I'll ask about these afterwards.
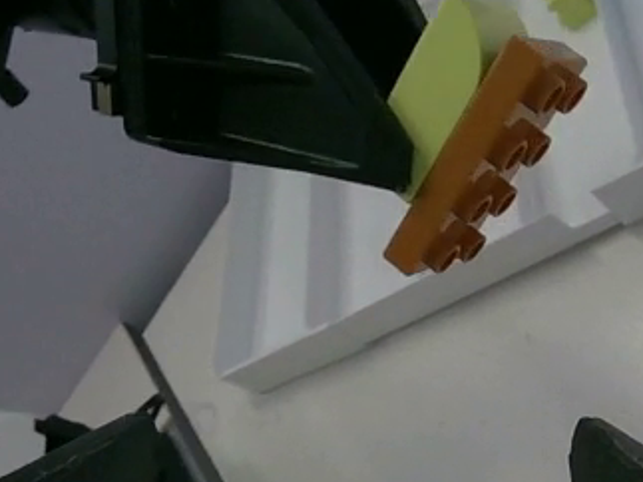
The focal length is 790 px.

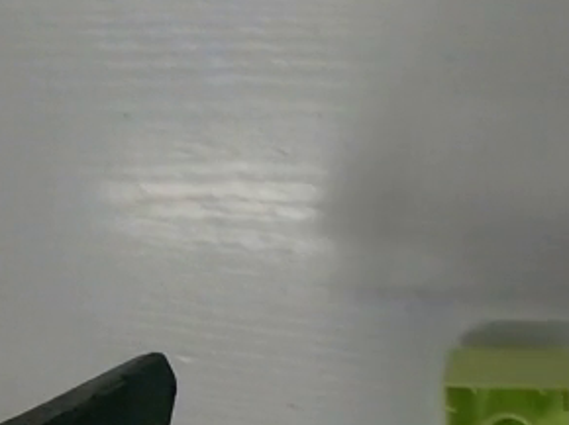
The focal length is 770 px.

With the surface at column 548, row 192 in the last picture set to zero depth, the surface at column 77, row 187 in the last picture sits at 0.04 m.
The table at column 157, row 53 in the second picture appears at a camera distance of 0.20 m.
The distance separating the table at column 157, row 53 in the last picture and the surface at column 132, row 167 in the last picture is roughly 0.03 m.
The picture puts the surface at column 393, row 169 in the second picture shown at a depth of 0.19 m.
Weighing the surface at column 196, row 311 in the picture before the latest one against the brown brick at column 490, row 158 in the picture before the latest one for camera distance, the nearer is the brown brick at column 490, row 158 in the picture before the latest one.
